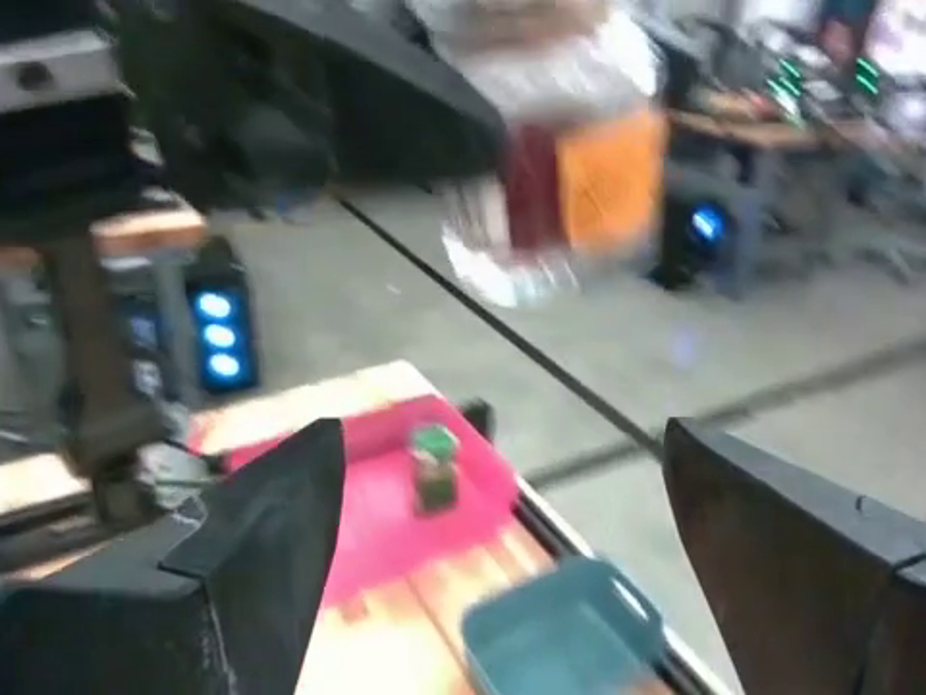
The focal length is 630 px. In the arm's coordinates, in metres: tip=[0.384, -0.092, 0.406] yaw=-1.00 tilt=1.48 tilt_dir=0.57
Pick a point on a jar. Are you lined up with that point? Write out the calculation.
Jar: pixel (554, 221)
Spot straight below the gripper: below the picture
Error right in the picture ≈ 0.006 m
Error up in the picture ≈ 0.019 m
Picture right, in the arm's axes = (cos(yaw), sin(yaw)) = (cos(-1.00), sin(-1.00)) = (0.540, -0.841)
Picture up, in the arm's axes = (-sin(yaw), cos(yaw)) = (0.841, 0.540)
Move = error right × picture right + error up × picture up = 0.006 × (0.540, -0.841) + 0.019 × (0.841, 0.540) = (0.019, 0.005) m
Target = tip + move = (0.384, -0.092) + (0.019, 0.005) = (0.403, -0.087) m
Distance to move = √(0.019² + 0.005²) = 0.01965 m
Lined up (within 0.02 m)? 0.01965 < 0.02, so yes
